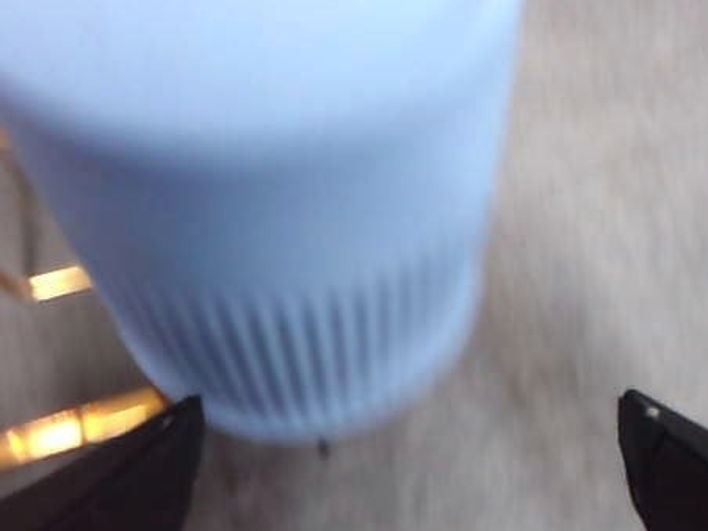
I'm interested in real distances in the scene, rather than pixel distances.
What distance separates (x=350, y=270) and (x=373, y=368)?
0.114 ft

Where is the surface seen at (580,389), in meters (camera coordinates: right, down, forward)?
(0.068, 0.037, 0.210)

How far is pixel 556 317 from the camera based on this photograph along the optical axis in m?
0.219

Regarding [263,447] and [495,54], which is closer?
[495,54]

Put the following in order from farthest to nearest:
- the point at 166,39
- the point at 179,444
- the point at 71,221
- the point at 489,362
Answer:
the point at 489,362 → the point at 179,444 → the point at 71,221 → the point at 166,39

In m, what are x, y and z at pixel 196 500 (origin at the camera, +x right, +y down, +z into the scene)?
(-0.040, 0.061, 0.187)

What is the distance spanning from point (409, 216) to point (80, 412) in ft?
0.447

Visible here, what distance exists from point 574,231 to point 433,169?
6.18 inches

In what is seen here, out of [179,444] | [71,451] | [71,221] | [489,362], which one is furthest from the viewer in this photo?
[489,362]

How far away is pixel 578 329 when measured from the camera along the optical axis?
21.9 cm

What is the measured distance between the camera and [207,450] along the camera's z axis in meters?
0.193

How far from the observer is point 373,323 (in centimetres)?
11.1

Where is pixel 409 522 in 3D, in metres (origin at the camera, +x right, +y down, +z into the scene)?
(0.015, 0.069, 0.189)

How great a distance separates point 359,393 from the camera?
0.434 ft

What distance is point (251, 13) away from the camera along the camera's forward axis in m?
0.072

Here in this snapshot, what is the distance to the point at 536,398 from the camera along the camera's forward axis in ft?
0.680

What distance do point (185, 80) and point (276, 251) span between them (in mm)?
25

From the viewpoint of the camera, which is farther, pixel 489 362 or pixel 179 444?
pixel 489 362

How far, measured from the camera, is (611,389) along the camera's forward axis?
211 millimetres

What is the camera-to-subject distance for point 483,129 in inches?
4.74

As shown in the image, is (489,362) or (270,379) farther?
(489,362)

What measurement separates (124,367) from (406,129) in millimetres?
146
